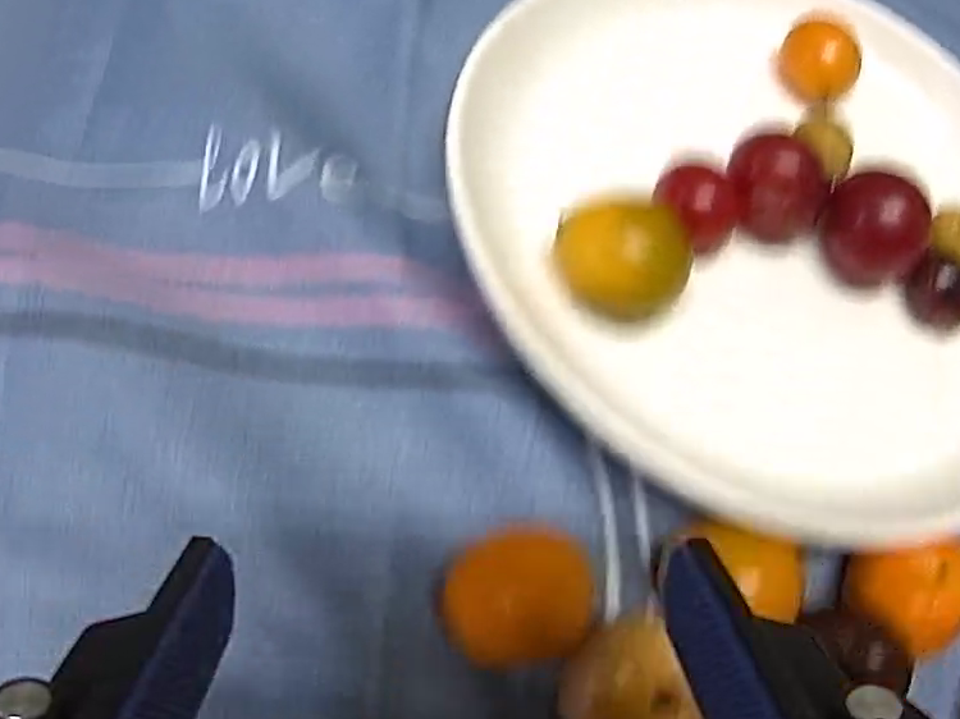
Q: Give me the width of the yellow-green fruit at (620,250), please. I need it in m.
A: 0.042
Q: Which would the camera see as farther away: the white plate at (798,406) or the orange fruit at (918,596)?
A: white plate
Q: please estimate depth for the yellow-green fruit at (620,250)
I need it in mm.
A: 223
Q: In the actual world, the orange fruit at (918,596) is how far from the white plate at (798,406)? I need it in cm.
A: 7.5
